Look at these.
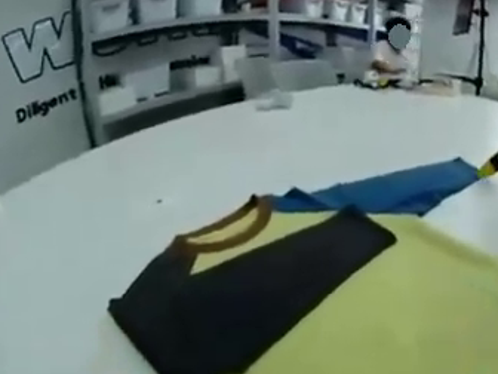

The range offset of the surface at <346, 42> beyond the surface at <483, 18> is 2.33 m.
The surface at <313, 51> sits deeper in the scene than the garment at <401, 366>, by 3.40 m.
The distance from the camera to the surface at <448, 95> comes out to 1.37 m.
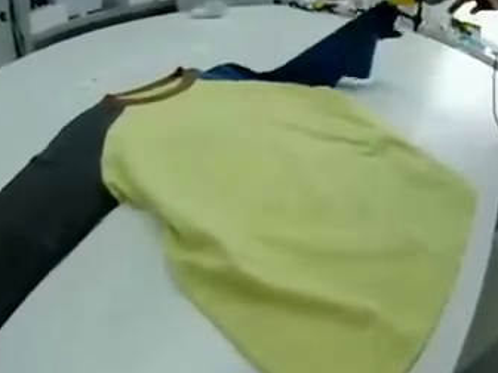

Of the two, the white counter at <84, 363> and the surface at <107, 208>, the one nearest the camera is the white counter at <84, 363>.
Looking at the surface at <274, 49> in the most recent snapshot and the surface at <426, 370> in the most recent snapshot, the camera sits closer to the surface at <426, 370> in the most recent snapshot.
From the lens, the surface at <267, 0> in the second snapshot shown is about 1.54 m away.
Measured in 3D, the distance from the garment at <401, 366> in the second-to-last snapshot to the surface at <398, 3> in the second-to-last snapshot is 5.23 m.
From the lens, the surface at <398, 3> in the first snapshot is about 3.92 m away.
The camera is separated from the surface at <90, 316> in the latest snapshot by 0.16 m.
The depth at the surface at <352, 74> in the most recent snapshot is 0.47 m.
